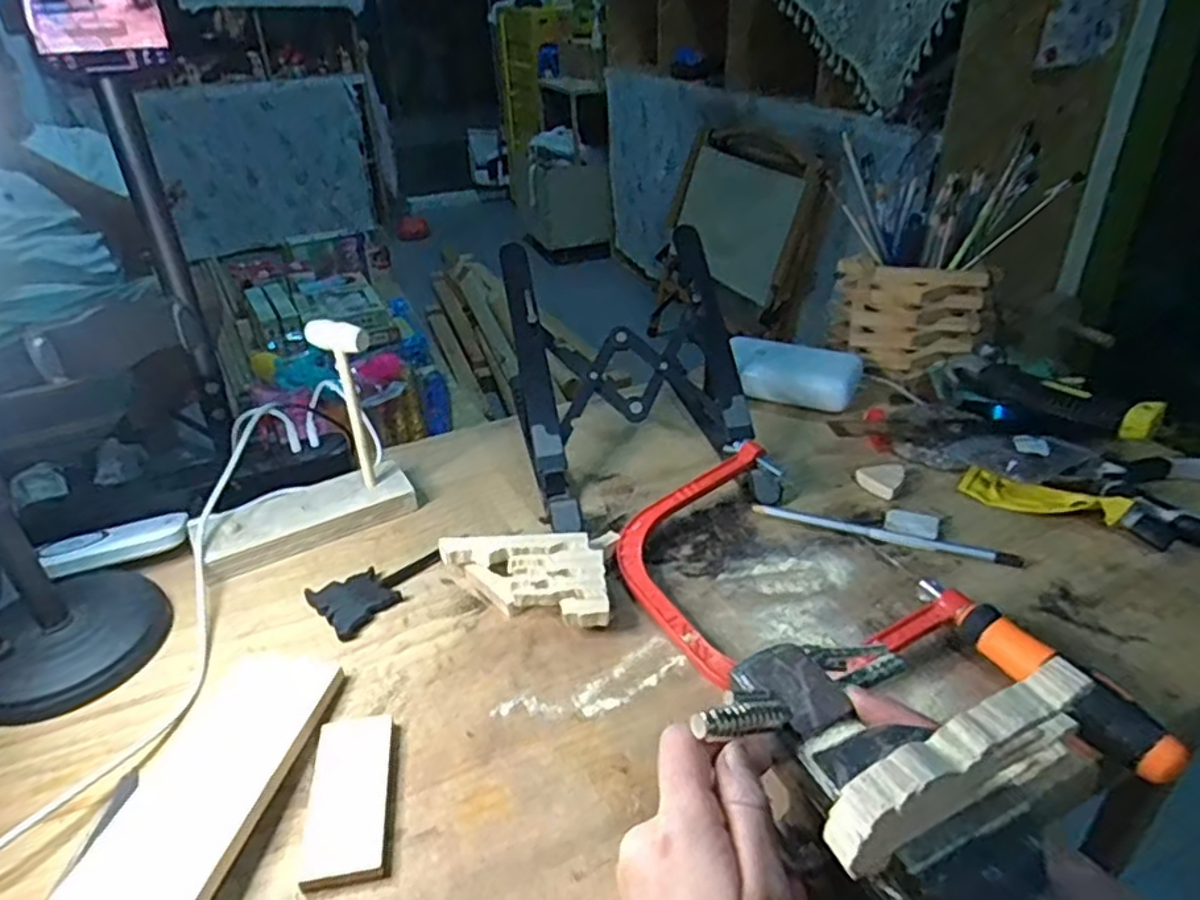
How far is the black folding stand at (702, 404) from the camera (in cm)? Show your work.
Edges: (518, 242), (557, 532)
Physical span ≈ 22.1 cm
Span in pixels = √((557 - 518)² + (532 - 242)²) = 293 px
Focal length ≈ 760 px
Depth = focal length · physical span / span in pixels = 760 · 22.1 / 293 = 57.3 cm
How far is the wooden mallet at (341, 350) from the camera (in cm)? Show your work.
Edges: (308, 322), (375, 486)
Physical span ≈ 12.1 cm
Span in pixels = √((375 - 308)² + (486 - 322)²) = 177 px
Depth = focal length · physical span / span in pixels = 760 · 12.1 / 177 = 52.0 cm
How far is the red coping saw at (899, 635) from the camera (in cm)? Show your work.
Edges: (713, 467), (1167, 782)
Physical span ≈ 30.5 cm
Span in pixels = √((1167 - 713)² + (782 - 467)²) = 553 px
Depth = focal length · physical span / span in pixels = 760 · 30.5 / 553 = 41.9 cm
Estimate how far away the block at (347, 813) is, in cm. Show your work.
Edges: (356, 717), (341, 885)
Physical span ≈ 7.9 cm
Span in pixels = √((356 - 341)² + (885 - 717)²) = 169 px
Depth = focal length · physical span / span in pixels = 760 · 7.9 / 169 = 35.5 cm
